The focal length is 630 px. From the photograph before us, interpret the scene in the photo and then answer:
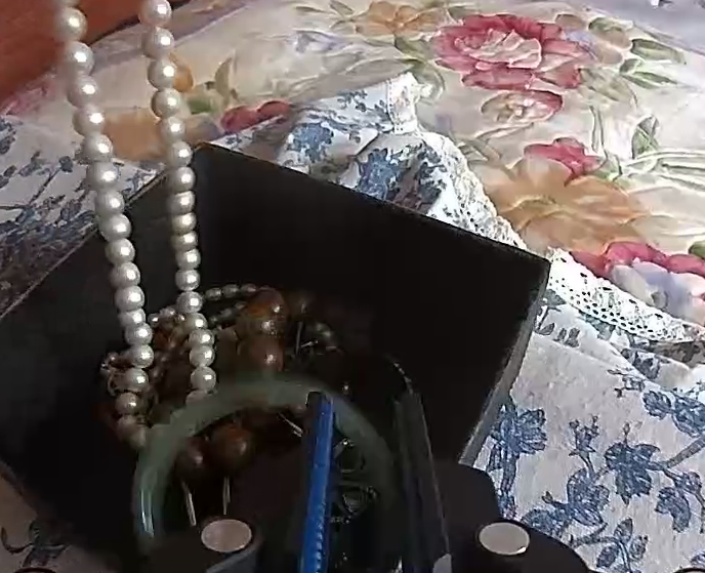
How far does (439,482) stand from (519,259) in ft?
0.30

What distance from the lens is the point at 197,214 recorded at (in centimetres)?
22.4

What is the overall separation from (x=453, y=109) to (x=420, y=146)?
0.25 meters

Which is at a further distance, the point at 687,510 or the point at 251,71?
the point at 251,71

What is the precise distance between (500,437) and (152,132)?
677mm

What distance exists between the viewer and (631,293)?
0.58 metres

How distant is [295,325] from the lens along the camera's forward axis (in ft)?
0.66

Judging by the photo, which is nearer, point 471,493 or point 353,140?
point 471,493

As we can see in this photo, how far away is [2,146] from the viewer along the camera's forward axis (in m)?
0.32

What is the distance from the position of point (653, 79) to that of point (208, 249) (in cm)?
94.1

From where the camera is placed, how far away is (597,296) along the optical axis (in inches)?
21.93

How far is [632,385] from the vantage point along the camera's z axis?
0.20 m

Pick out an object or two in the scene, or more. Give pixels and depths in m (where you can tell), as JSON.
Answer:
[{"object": "green bangle", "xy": [163, 471]}, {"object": "pearl necklace", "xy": [157, 10]}, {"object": "black tray", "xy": [450, 307], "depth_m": 0.187}]

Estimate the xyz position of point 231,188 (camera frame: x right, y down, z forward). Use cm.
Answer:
(-4.2, -3.4, 21.3)

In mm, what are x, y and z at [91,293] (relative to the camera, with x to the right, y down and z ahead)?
(-82, 3, 187)

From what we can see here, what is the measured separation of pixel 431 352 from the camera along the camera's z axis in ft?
0.65

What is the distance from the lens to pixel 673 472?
0.591 ft

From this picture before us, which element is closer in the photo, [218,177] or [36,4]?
[218,177]
